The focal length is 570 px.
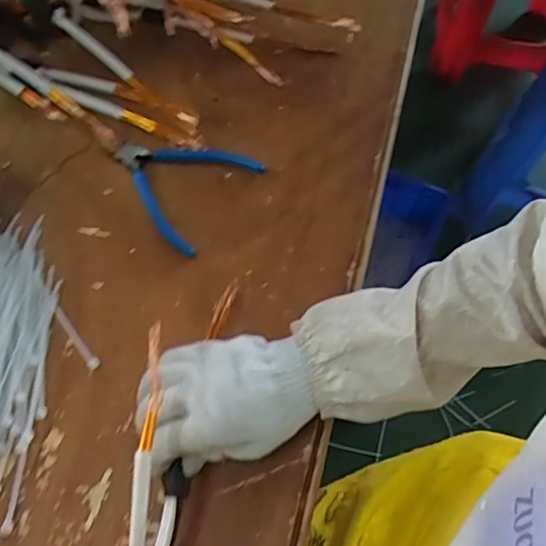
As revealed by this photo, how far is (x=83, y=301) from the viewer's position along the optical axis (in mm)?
472

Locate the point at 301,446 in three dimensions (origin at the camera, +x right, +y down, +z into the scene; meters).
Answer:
(0.022, 0.130, 0.427)

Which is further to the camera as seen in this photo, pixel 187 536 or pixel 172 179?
pixel 172 179

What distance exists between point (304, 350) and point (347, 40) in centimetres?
36.2

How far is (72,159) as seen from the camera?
54.0 centimetres

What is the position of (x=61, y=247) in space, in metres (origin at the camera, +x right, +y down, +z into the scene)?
(-0.183, -0.022, 0.495)

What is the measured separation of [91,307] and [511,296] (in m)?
0.323

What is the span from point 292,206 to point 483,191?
2.993 feet

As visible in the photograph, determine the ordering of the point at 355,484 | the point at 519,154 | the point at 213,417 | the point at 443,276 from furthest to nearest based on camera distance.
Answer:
the point at 519,154 → the point at 355,484 → the point at 443,276 → the point at 213,417

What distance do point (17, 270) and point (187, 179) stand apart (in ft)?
0.552

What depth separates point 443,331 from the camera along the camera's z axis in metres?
0.406

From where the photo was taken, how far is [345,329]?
1.284 feet

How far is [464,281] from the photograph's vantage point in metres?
0.421

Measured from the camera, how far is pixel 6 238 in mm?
490

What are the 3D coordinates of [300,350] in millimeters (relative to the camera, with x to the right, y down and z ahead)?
(20, 55, 404)

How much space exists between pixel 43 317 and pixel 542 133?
3.606ft

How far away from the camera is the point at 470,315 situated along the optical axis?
407 millimetres

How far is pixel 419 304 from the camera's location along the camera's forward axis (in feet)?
1.353

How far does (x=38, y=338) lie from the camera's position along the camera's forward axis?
45.1cm

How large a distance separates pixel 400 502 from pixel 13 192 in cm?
44.5

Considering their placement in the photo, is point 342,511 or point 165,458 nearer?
point 165,458

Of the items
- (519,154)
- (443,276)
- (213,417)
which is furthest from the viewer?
(519,154)
